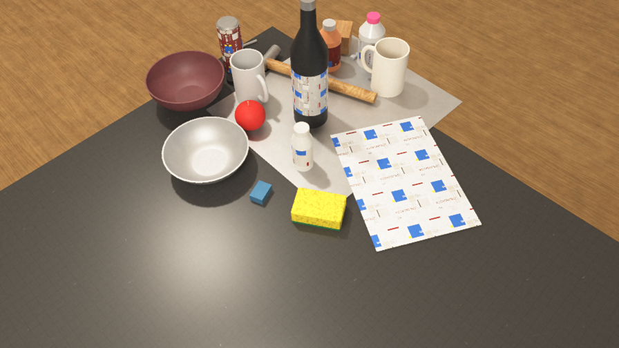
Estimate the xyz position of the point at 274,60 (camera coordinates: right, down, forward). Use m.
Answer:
(-0.084, -0.274, 1.211)

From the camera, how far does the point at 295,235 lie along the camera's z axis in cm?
94.5

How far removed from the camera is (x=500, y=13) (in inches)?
105.09

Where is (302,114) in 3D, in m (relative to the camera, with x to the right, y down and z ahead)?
(-0.014, -0.128, 1.075)

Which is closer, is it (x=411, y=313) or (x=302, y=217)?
(x=411, y=313)

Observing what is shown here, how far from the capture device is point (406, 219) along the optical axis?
3.144ft

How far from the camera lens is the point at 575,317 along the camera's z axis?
838mm

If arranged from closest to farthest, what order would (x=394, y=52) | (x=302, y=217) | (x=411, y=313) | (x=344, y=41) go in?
(x=411, y=313)
(x=302, y=217)
(x=394, y=52)
(x=344, y=41)

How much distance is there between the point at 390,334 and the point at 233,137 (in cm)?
51.4

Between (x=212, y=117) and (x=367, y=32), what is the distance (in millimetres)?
404

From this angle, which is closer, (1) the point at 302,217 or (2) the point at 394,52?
(1) the point at 302,217

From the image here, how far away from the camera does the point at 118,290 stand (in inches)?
34.81

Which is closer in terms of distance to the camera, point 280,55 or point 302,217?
point 302,217

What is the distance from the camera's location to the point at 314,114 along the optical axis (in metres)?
1.072

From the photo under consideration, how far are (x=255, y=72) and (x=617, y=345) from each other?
83.2 centimetres

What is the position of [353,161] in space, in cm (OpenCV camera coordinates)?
(9.2, -2.7, 104.8)

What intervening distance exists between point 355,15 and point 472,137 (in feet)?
3.246

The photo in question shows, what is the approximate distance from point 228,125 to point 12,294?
1.661ft

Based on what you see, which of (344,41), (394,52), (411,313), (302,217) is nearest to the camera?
(411,313)

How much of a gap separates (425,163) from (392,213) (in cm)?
14.7

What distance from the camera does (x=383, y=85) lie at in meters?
1.135

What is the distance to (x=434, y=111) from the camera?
3.710ft

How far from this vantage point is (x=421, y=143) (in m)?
1.073
